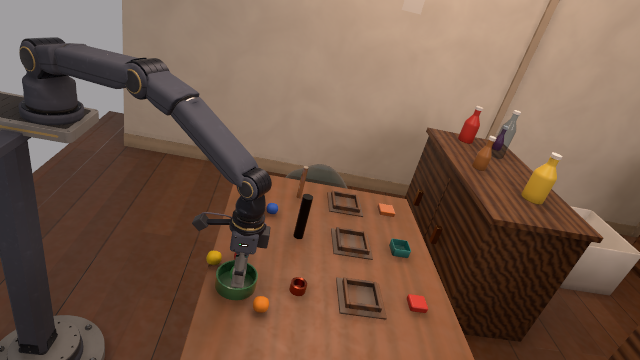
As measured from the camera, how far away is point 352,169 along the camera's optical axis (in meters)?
3.023

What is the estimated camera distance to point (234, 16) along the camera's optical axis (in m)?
2.454

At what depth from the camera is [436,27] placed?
2532mm

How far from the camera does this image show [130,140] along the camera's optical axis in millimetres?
2826

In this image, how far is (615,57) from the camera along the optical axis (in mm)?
2672

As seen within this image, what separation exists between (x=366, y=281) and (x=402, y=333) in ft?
0.473

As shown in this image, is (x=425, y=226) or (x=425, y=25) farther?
(x=425, y=25)

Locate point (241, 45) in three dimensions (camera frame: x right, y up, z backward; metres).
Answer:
(-0.506, 0.867, -2.541)

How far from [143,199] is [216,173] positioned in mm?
569

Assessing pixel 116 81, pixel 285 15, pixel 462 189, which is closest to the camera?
pixel 116 81

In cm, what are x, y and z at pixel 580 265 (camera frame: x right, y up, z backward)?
(161.2, -52.9, -244.0)

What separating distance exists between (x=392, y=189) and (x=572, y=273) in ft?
4.270

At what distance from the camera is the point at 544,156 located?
3.031 meters

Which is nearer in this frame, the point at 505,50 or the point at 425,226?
the point at 425,226

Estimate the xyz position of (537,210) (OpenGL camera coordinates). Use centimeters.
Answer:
(98.3, -13.8, -178.2)

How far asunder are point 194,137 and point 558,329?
2.325 meters

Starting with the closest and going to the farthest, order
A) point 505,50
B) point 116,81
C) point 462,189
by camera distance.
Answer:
point 116,81, point 462,189, point 505,50

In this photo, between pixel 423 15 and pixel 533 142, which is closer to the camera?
pixel 423 15

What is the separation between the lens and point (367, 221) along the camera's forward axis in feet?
4.008

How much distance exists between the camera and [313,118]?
2.806 metres

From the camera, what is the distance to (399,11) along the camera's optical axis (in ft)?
8.123

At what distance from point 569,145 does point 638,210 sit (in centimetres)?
100.2

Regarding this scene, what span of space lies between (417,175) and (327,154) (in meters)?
0.719
